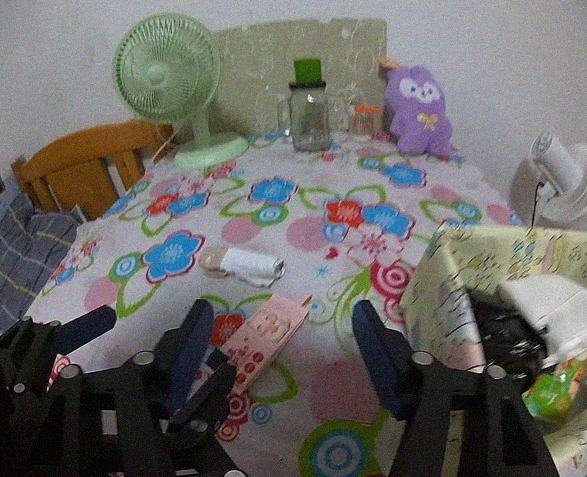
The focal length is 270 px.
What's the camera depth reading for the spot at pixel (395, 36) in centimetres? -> About 44.8 centimeters.
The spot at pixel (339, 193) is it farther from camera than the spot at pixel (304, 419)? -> yes
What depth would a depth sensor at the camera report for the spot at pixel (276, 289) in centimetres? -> I'd say 25.7 centimeters.
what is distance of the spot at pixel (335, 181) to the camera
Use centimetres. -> Close to 41.2 centimeters.
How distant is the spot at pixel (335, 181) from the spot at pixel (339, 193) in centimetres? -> It comes to 3.8 centimeters.
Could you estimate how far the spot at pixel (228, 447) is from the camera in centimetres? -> Estimated at 14.2 centimeters.
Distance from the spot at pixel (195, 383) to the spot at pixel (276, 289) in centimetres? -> Roughly 11.7 centimeters in a straight line.
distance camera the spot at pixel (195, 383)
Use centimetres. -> Roughly 18.4 centimeters from the viewpoint.
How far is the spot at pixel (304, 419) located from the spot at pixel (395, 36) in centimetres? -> That's roughly 68.5 centimeters.
